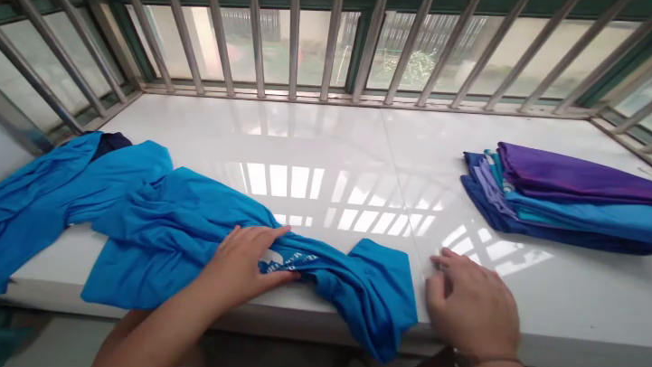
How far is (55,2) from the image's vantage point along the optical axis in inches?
17.53

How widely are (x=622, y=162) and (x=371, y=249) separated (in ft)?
2.55

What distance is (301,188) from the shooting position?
1.44m

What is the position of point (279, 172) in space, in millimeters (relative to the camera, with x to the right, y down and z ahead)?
(-221, -68, 1314)

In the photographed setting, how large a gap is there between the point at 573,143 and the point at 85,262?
1258 mm

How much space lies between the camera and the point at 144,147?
0.62 m

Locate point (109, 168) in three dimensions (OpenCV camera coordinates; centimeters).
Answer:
(-45.9, -3.6, 55.4)

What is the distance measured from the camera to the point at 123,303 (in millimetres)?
443

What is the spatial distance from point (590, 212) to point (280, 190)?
1142 mm

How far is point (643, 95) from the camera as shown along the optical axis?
33.54 inches

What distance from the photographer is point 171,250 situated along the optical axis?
0.47 meters

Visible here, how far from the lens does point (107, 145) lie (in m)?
0.59

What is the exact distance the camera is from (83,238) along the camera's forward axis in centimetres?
48.2

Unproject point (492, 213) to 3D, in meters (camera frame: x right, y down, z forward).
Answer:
(0.309, 0.066, 0.599)

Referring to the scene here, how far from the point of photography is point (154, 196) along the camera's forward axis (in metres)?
0.52
